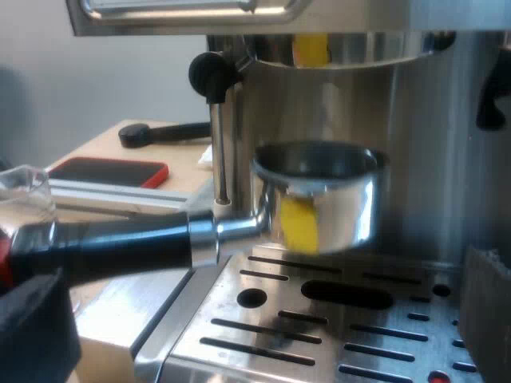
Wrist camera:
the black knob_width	3 cm
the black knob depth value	30 cm
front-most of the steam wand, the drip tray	The drip tray
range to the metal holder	21 cm
